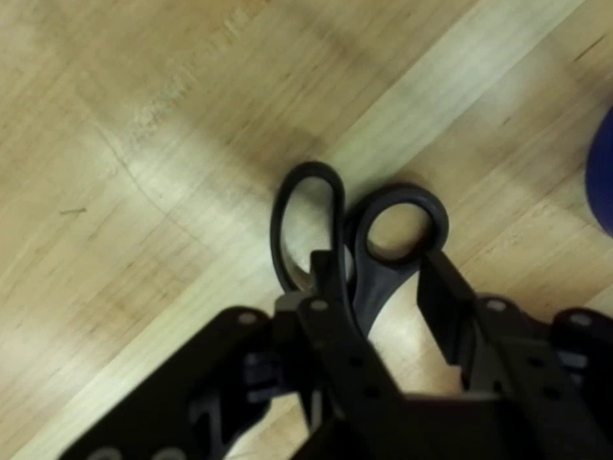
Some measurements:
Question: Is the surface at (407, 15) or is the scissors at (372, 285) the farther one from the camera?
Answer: scissors at (372, 285)

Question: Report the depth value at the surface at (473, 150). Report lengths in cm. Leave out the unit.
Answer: 19.2

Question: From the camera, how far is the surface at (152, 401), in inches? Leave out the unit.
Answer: 3.5

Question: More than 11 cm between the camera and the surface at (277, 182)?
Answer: yes

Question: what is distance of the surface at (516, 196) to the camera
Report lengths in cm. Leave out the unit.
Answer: 19.9

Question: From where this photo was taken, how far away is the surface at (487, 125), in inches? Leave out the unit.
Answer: 7.4

